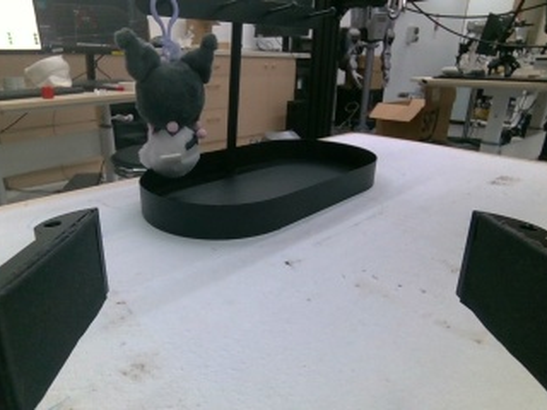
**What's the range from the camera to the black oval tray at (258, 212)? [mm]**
299 millimeters

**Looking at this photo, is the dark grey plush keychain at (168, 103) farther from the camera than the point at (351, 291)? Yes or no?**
Yes

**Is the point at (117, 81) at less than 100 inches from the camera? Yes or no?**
Yes

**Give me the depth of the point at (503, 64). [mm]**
1990 millimeters

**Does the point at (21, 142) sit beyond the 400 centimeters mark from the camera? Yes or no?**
No

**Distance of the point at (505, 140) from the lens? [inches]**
91.6 inches

